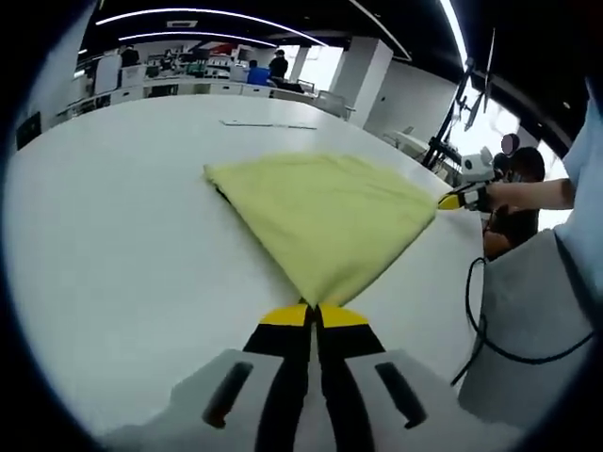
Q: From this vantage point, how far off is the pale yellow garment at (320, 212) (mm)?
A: 203
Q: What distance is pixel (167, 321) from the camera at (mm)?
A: 86
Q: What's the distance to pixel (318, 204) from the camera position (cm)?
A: 21.4
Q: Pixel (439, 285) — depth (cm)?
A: 18.5
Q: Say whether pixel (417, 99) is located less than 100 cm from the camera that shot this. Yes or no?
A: No
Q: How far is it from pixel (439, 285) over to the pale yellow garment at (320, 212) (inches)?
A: 6.4
